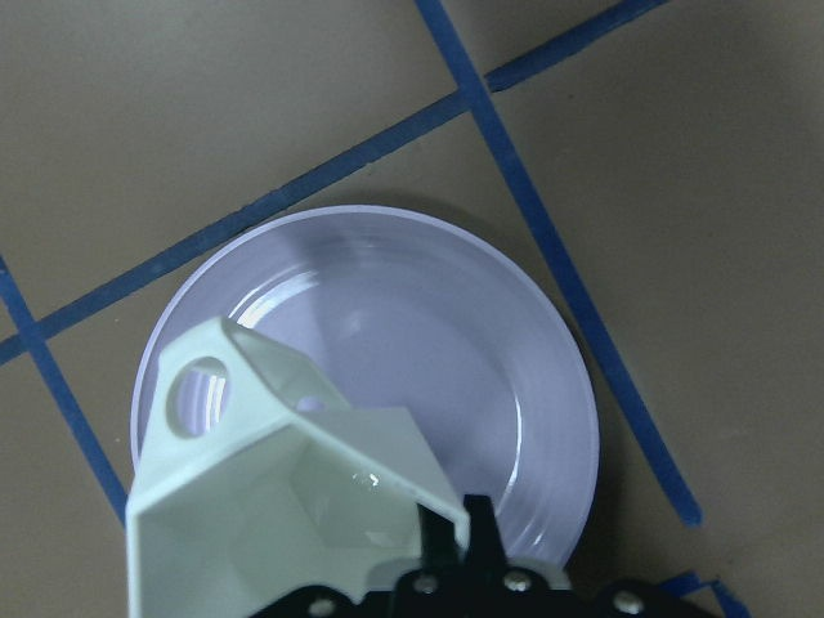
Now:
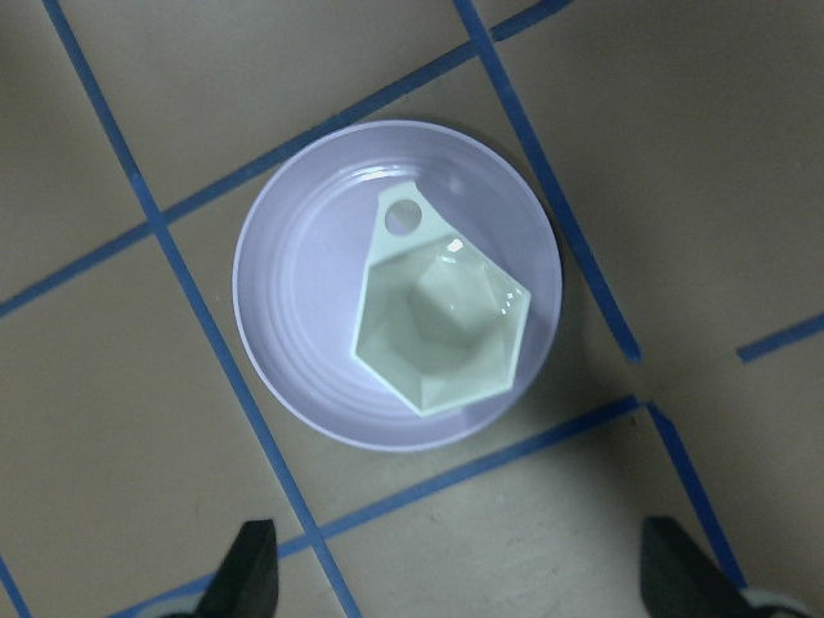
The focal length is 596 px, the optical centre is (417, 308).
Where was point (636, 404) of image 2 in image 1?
[697, 585]
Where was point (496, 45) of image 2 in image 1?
[493, 97]
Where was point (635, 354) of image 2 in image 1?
[695, 518]
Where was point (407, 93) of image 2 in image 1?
[372, 162]
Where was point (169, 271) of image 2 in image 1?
[49, 402]
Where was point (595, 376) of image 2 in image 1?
[639, 547]
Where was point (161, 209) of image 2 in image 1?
[37, 318]
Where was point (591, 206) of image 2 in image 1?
[629, 316]
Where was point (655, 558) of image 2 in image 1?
on the gripper
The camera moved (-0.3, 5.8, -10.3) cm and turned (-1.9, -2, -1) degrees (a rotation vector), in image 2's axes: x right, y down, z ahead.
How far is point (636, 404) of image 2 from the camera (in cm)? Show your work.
Match in image 1: (697, 585)
Lens distortion: small
Without the rotation = (697, 585) rotated by (1.9, 2, 1) degrees = (714, 571)
Disparity in y = 571 - 404 = 167 px
Pixels from centre = 571 - 308 = 263 px
Depth = (focal length * move down - pixels from centre * move ahead) / disparity = (596 * 5.8 - 263 * (-10.3)) / 167 = (3456.8 - (-2708.9)) / 167 = 6165.7 / 167 = 36.9 cm
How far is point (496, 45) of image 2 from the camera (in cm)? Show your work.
Match in image 1: (493, 97)
Lens distortion: small
Without the rotation = (493, 97) rotated by (1.9, 2, 1) degrees = (519, 75)
Disparity in y = 75 - 45 = 30 px
Pixels from centre = 75 - 308 = -233 px
Depth = (focal length * move down - pixels from centre * move ahead) / disparity = (596 * 5.8 - (-233) * (-10.3)) / 30 = (3456.8 - 2399.9) / 30 = 1056.9 / 30 = 35.2 cm
